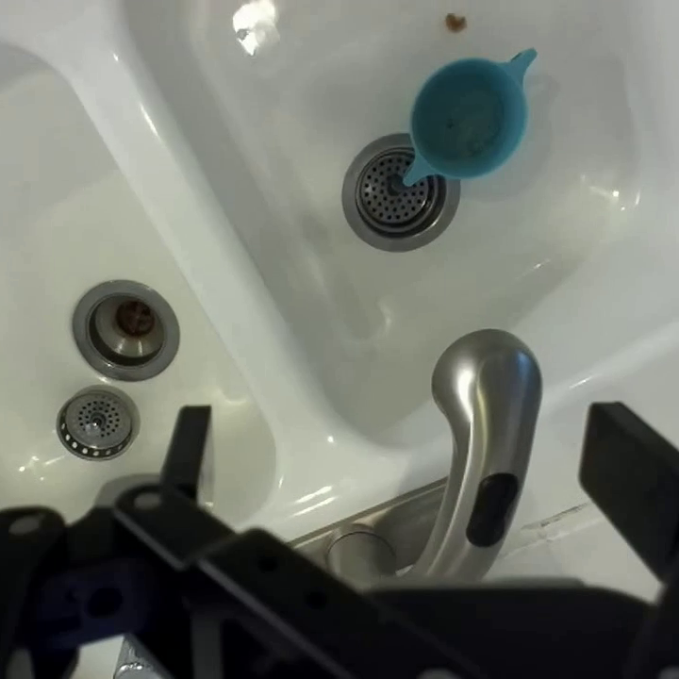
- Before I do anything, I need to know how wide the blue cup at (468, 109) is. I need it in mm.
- 96 millimetres
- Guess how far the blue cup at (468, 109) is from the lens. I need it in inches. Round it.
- 24 inches
